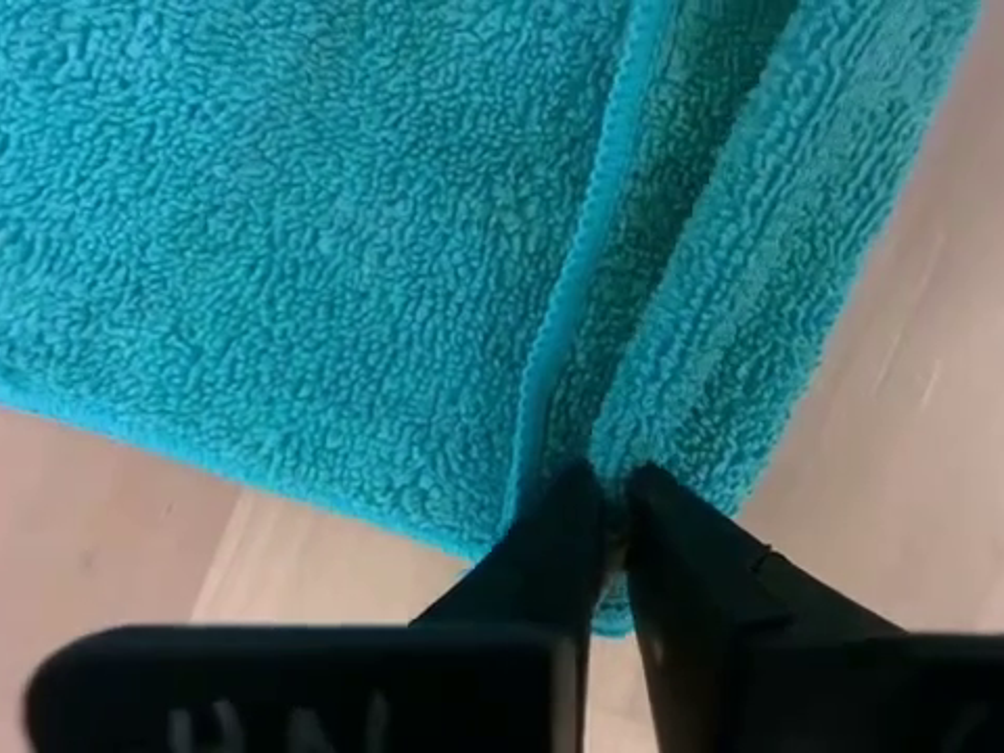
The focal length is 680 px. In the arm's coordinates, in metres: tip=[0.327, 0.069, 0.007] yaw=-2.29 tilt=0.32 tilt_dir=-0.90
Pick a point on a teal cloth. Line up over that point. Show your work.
Teal cloth: at (390, 252)
Where the gripper would land: (598, 484)
Gap right in the image ≈ -0.037 m
Gap up in the image ≈ 0.042 m
Image right, in the arm's axes = (cos(yaw), sin(yaw)) = (cos(-2.29), sin(-2.29)) = (-0.659, -0.752)
Image up, in the arm's axes = (-sin(yaw), cos(yaw)) = (0.752, -0.659)
Move = gap right * image right + gap up * image up = -0.037 * (-0.659, -0.752) + 0.042 * (0.752, -0.659) = (0.056, 0.000) m
New position = tip + move = (0.327, 0.069) + (0.056, 0.000) = (0.383, 0.069) m
Length of the move = sqrt(0.056^2 + 0.000^2) = 0.056 m
Lined up to begin with (within 0.02 m)? 0.056 >= 0.02, so no
